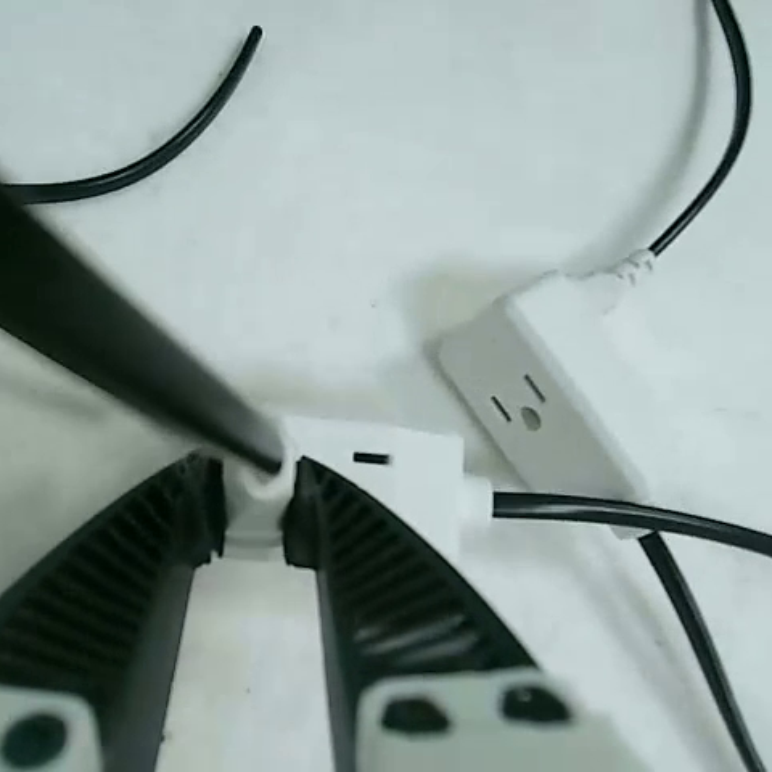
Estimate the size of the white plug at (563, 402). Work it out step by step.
Real size ≈ 4.6 cm
Endpoints: (497, 303), (628, 499)
Size in pixels = √((628 − 497)² + (499 − 303)²) = 236 px
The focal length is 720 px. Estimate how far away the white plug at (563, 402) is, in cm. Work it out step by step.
Distance = focal length × real size / size in pixels = 720 × 4.6 / 236 = 14.0 cm
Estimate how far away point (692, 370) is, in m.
0.187
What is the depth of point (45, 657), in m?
0.085
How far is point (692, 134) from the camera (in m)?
0.215
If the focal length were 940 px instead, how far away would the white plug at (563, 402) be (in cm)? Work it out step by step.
Distance = focal length × real size / size in pixels = 940 × 4.6 / 236 = 18.3 cm
